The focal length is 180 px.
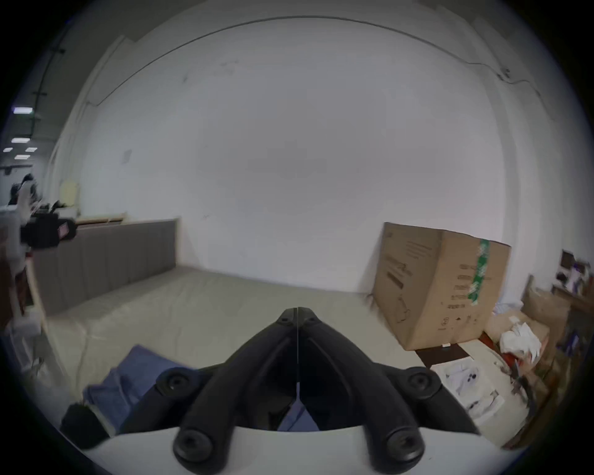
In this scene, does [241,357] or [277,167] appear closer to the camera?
[241,357]

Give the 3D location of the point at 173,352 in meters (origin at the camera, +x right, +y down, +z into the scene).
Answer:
(-0.414, 0.385, 0.406)

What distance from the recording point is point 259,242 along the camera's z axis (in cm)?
117.6

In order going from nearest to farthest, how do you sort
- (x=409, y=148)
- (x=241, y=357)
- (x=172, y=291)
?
(x=241, y=357) → (x=172, y=291) → (x=409, y=148)

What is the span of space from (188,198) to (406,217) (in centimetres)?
161.2

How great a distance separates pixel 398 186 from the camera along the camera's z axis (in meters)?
0.996

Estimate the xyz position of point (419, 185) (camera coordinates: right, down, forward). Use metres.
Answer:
(0.824, -0.351, 0.959)

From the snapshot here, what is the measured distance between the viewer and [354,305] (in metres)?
0.940

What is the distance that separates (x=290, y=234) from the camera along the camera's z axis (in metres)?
1.144

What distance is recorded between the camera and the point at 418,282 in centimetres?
62.0

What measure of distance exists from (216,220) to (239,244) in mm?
257

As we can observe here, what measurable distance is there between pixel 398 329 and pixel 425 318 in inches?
7.37

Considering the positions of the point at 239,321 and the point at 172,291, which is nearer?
the point at 239,321

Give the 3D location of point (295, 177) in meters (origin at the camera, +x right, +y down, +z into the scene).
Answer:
(-0.010, -0.392, 1.096)

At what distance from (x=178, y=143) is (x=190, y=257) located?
1.016 meters

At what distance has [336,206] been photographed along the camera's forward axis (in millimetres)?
1085

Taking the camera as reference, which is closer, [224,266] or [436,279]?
[436,279]

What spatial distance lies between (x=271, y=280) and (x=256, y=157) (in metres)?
0.870

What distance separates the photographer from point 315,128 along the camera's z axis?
103.5 centimetres

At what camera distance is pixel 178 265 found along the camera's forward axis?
3.975 ft

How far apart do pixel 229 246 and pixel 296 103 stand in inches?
45.58

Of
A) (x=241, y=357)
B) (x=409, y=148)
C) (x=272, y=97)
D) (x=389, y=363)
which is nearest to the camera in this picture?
(x=241, y=357)

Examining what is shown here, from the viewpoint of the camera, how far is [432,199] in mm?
948
